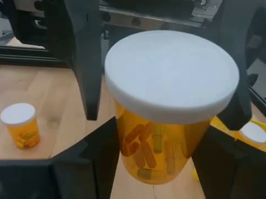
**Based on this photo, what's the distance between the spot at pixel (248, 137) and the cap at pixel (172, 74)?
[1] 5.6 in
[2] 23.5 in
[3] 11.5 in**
3

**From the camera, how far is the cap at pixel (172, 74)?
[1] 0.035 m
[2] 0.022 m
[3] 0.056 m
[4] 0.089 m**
3

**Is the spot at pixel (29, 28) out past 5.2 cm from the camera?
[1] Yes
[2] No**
1

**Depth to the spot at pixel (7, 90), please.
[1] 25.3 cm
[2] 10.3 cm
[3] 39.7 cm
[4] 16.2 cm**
3

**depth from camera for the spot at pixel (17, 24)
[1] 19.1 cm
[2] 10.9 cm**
2

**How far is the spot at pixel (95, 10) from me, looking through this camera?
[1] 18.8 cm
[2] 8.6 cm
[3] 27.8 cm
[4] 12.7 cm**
2

